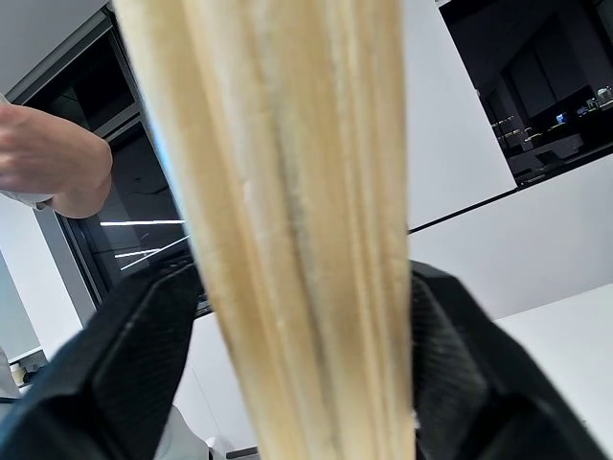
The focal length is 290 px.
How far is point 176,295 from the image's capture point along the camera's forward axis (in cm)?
7.8

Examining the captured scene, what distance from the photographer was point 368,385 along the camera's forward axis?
0.071 metres

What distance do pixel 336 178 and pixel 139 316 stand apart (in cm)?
5.2

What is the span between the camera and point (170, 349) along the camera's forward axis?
0.243ft

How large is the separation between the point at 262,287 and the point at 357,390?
35mm

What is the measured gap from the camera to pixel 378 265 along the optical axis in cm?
6.2

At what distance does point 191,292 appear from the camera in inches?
3.33

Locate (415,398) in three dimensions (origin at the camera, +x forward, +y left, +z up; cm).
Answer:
(7.3, -2.9, -3.8)

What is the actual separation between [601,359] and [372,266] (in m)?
0.646

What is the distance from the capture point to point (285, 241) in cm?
6.1

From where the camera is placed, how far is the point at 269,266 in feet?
0.206

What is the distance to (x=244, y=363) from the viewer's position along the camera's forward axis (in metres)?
0.073

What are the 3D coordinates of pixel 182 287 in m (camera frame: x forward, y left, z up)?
(0.081, 0.032, -0.011)

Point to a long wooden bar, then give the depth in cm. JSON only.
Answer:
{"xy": [286, 230], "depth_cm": 6.0}

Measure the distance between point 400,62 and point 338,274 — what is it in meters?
0.043
